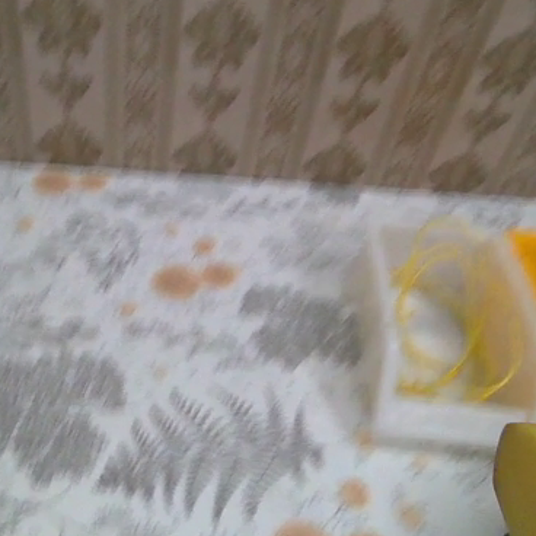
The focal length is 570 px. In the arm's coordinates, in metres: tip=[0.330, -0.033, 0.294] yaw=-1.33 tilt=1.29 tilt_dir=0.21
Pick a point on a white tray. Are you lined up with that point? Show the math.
White tray: pixel (424, 417)
Spot straight below the gripper: below the image
Offset right in the image ≈ 0.179 m
Offset up in the image ≈ 0.163 m
Image right, in the arm's axes = (cos(yaw), sin(yaw)) = (cos(-1.33), sin(-1.33)) = (0.238, -0.971)
Image up, in the arm's axes = (-sin(yaw), cos(yaw)) = (0.971, 0.238)
Move = offset right × image right + offset up × image up = 0.179 × (0.238, -0.971) + 0.163 × (0.971, 0.238) = (0.201, -0.135) m
Target = tip + move = (0.330, -0.033) + (0.201, -0.135) = (0.531, -0.168) m
Distance to move = √(0.201² + (-0.135)²) = 0.242 m
Lined up (within 0.02 m)? 0.242 ≥ 0.02, so no
